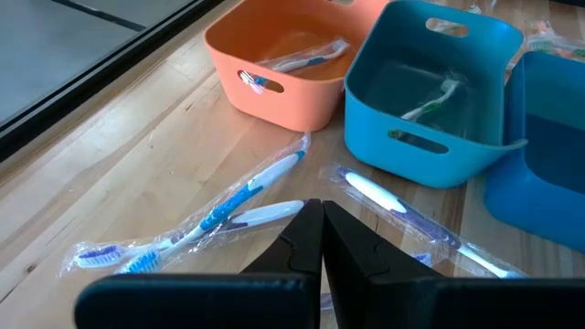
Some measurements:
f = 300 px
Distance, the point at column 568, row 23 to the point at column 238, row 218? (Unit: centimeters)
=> The point at column 568, row 23 and the point at column 238, row 218 are 63.3 centimeters apart.
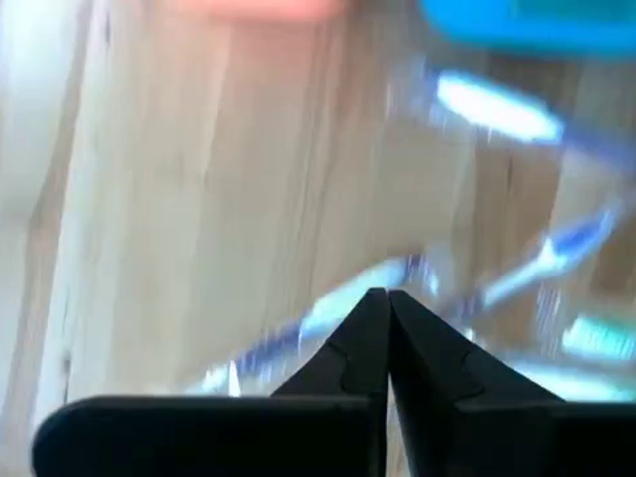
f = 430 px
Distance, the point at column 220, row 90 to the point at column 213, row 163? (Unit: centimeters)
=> The point at column 220, row 90 and the point at column 213, row 163 are 3.9 centimeters apart.
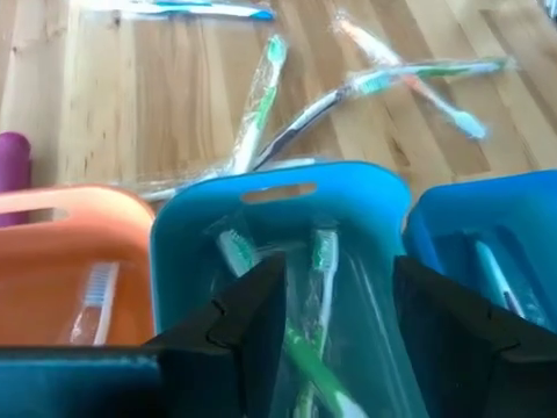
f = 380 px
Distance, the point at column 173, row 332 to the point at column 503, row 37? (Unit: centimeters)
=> The point at column 173, row 332 and the point at column 503, row 37 are 48.6 centimeters apart.
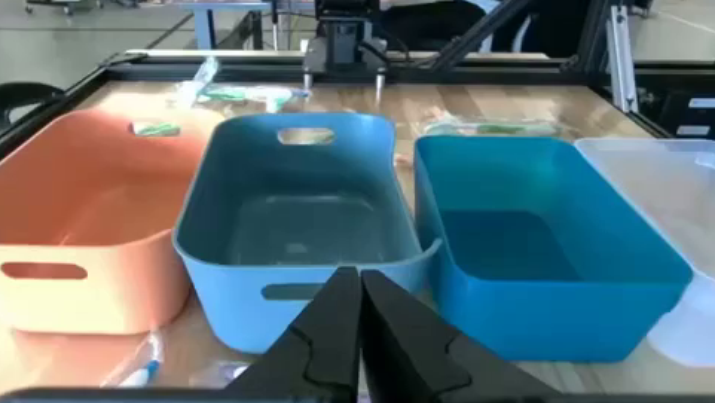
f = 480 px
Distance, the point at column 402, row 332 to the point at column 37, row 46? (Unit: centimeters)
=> The point at column 402, row 332 and the point at column 37, row 46 are 480.5 centimeters apart.
